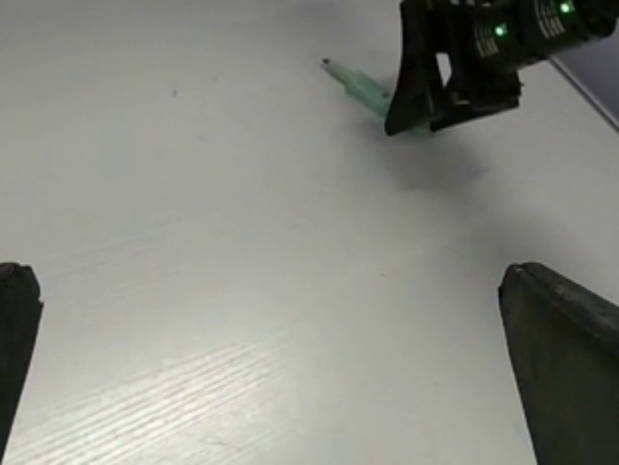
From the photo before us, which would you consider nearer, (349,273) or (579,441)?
(579,441)

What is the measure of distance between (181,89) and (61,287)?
0.214 meters

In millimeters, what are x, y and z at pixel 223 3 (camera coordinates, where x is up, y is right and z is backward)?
(216, -81, -725)

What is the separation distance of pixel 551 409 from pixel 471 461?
0.428 metres

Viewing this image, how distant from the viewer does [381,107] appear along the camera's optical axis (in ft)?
2.333

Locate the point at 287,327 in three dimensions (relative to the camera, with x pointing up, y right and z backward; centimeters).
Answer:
(-6.4, -1.5, -54.0)

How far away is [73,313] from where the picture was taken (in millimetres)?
490

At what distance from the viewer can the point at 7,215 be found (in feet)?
1.683

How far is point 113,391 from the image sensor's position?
18.55 inches

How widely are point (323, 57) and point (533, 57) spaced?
0.215 metres

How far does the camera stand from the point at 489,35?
0.583m

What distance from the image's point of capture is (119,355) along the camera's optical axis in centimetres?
48.5

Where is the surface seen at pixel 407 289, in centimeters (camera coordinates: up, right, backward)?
(-4.3, 7.4, -59.9)

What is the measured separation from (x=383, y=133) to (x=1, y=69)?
32.2 cm

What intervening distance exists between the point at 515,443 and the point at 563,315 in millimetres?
463

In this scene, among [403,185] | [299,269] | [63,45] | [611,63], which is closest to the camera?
[299,269]

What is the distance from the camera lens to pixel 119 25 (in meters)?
0.658

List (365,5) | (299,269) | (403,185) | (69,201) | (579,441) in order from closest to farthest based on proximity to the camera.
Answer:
1. (579,441)
2. (69,201)
3. (299,269)
4. (403,185)
5. (365,5)

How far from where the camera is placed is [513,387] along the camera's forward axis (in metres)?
0.579

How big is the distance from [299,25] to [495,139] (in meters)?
0.218

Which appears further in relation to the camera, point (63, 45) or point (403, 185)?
point (403, 185)

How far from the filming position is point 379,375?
0.545m

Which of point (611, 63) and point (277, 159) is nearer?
point (277, 159)
